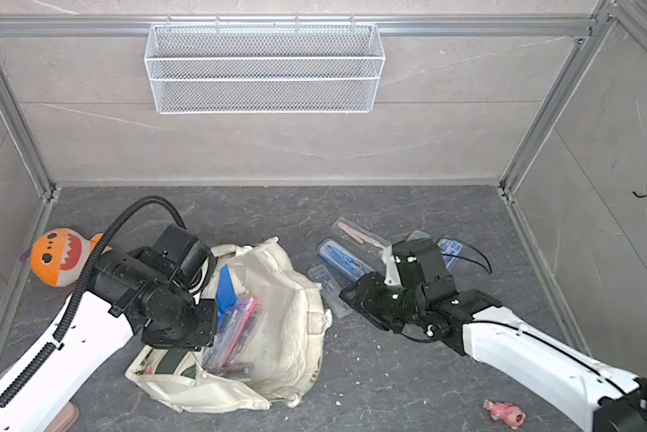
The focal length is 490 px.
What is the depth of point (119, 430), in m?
0.856
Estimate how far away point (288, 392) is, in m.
0.768
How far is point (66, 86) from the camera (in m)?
1.053
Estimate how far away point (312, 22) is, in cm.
91.1
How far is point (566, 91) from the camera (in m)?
1.034
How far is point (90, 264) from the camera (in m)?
0.508
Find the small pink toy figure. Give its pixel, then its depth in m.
(507, 413), 0.842 m
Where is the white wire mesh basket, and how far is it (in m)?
(250, 80), 1.007 m
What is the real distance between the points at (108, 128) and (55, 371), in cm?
82.1
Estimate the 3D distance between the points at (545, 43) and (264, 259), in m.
0.733
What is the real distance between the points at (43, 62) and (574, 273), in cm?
120.4
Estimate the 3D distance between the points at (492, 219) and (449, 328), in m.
0.649
